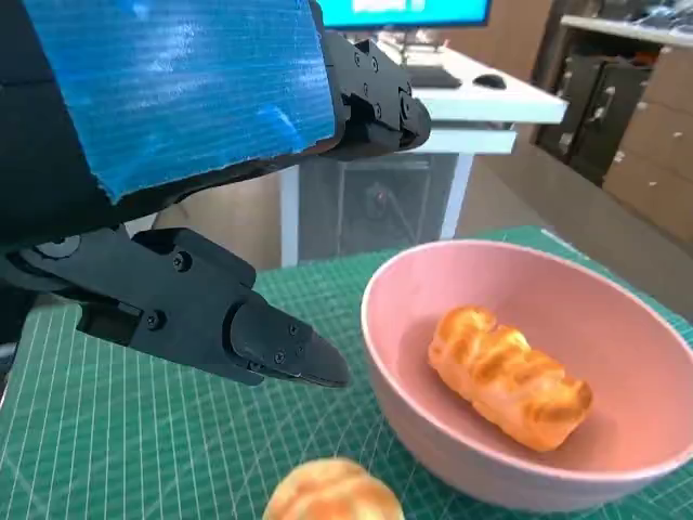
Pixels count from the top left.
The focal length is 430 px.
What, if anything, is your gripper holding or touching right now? My gripper isn't holding or touching anything.
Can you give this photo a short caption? A robot gripper hovers over a green cutting mat beside a pink bowl with a bread roll in it.
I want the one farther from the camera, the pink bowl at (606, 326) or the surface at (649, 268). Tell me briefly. The surface at (649, 268).
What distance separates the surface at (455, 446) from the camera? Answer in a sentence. Its depth is about 19.0 cm.
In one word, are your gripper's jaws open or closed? Open
